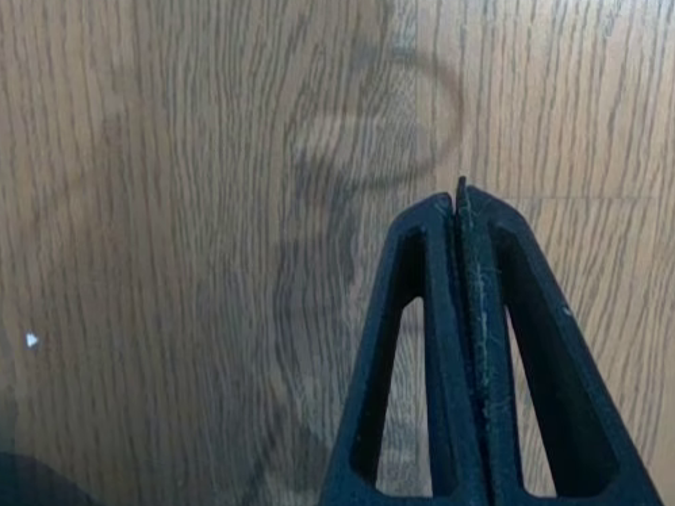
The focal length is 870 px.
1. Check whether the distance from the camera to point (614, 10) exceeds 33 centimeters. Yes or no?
yes
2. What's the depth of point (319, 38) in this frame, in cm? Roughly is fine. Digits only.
43
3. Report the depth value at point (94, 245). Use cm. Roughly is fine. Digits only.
49
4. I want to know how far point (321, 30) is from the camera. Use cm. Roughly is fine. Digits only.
43
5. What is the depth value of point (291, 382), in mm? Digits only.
505
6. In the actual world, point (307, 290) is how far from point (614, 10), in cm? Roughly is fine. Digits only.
22
